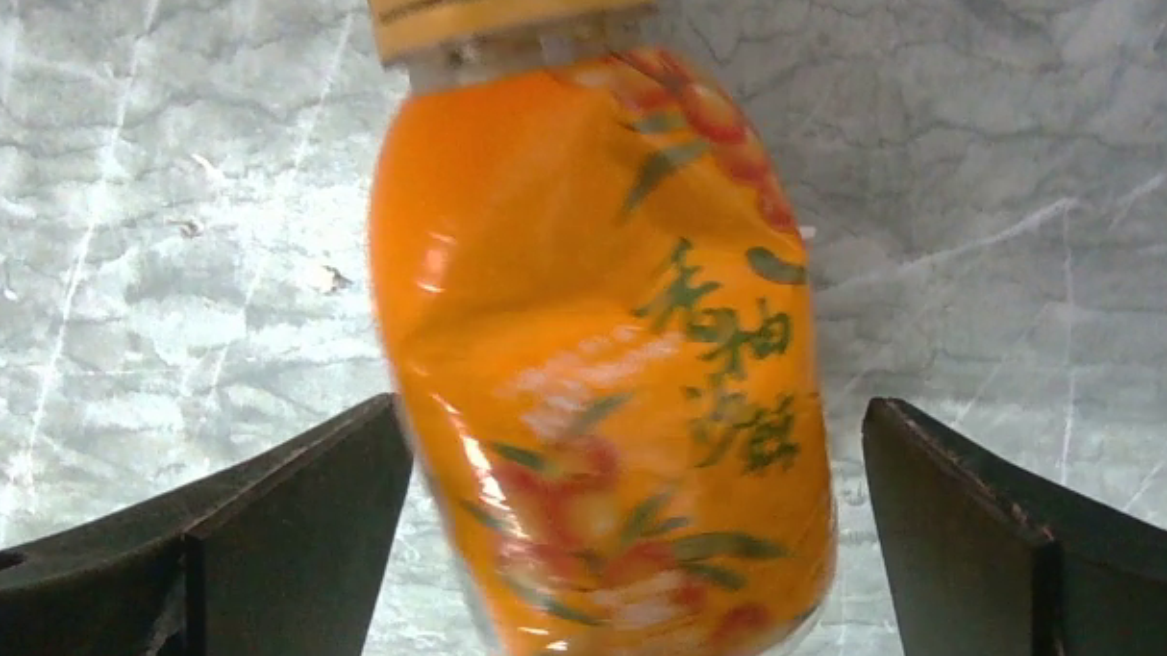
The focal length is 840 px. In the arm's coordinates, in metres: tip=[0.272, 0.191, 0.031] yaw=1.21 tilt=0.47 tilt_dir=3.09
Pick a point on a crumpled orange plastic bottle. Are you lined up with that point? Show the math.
Crumpled orange plastic bottle: pixel (591, 254)
Going straight down, the gripper lands at: (638, 412)
Gap right in the image: about 0.001 m
Gap up in the image: about 0.041 m
Image right, in the arm's axes = (cos(yaw), sin(yaw)) = (cos(1.21), sin(1.21)) = (0.353, 0.936)
Image up, in the arm's axes = (-sin(yaw), cos(yaw)) = (-0.936, 0.353)
Move = gap right * image right + gap up * image up = 0.001 * (0.353, 0.936) + 0.041 * (-0.936, 0.353) = (-0.038, 0.015) m
Goal = tip + move = (0.272, 0.191) + (-0.038, 0.015) = (0.234, 0.206) m
Length of the move = sqrt((-0.038)^2 + 0.015^2) = 0.041 m
Lined up (within 0.02 m)? 0.041 >= 0.02, so no
